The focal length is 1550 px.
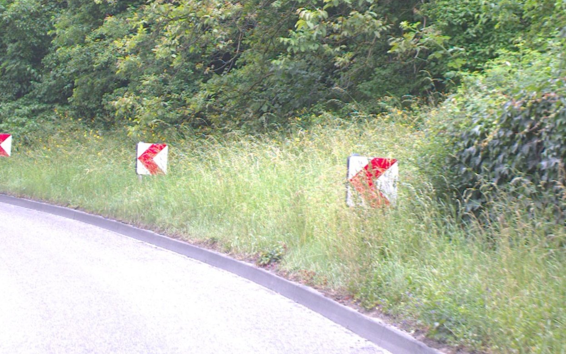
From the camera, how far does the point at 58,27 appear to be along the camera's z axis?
127 ft

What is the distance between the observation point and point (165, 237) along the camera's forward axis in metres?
20.5

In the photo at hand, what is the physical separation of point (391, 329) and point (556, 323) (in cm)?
214

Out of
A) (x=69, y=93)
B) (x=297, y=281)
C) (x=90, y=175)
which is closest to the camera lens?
(x=297, y=281)

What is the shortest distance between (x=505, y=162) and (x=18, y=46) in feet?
91.5

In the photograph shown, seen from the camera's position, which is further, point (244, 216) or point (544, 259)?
point (244, 216)

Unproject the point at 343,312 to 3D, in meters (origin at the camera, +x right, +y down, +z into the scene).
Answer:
(0.48, 1.08, 12.52)

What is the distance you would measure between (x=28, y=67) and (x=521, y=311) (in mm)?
30074

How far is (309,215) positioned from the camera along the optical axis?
1562 cm

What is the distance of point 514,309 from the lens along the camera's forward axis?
9621 mm

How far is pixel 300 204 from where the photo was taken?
51.2ft

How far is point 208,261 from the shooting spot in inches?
718

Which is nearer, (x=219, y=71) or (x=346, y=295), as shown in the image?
(x=346, y=295)

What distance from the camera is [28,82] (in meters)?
39.2

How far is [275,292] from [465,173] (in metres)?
2.42

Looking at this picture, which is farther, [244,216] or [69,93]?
[69,93]

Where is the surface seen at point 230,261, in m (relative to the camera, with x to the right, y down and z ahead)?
(-0.59, 0.94, 17.41)

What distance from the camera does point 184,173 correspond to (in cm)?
2098

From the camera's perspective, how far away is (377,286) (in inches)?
496

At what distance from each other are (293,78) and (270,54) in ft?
9.77

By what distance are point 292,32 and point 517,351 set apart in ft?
68.7

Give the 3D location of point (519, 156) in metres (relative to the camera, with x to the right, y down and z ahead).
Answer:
(1.90, -0.17, 12.54)

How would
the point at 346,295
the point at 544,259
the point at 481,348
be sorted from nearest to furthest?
the point at 481,348 → the point at 544,259 → the point at 346,295
